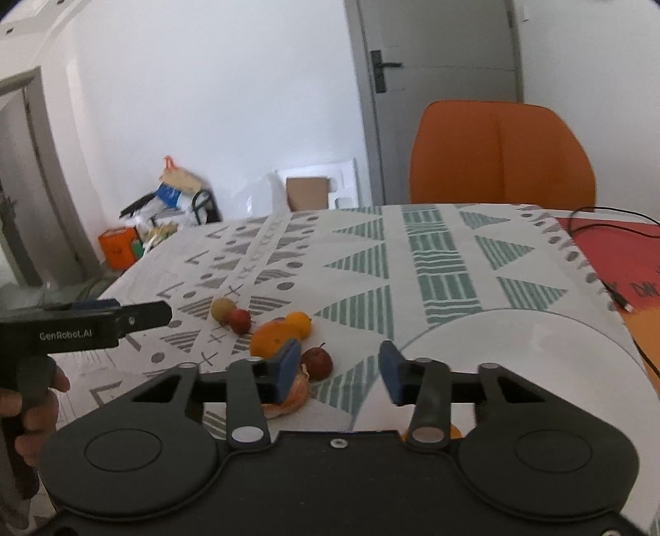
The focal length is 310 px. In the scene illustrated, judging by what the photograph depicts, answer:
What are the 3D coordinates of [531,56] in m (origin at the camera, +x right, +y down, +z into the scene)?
(0.934, -1.047, 0.988)

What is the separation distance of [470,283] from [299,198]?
60.46 inches

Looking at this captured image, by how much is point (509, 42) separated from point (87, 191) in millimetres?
3184

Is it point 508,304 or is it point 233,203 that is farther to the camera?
point 233,203

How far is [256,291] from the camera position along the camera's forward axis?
33.1 cm

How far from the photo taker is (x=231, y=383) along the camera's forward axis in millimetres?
78

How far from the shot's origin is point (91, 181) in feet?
6.203

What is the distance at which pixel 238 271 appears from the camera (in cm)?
37.9

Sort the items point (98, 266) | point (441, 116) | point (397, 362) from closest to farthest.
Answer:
point (397, 362) < point (441, 116) < point (98, 266)

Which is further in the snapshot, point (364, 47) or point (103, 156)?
point (103, 156)

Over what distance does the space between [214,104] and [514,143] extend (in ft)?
5.301

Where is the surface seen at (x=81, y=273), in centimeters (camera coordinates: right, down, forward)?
(-244.9, 1.1, 216.3)

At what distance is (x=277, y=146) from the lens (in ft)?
5.334

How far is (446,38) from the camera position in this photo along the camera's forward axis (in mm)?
1149

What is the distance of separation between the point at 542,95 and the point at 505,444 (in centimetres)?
159.8

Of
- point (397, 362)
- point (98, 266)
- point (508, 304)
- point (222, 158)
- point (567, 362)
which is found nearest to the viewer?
point (397, 362)

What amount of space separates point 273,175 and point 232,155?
0.313 m

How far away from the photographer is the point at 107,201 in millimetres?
1971

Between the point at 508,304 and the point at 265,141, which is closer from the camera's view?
the point at 508,304

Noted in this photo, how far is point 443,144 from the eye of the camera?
24.09 inches

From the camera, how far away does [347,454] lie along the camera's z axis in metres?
0.052

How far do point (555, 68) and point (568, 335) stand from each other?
1.343 metres

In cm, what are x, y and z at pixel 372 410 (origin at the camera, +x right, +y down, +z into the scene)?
(1.9, 7.9, 16.3)
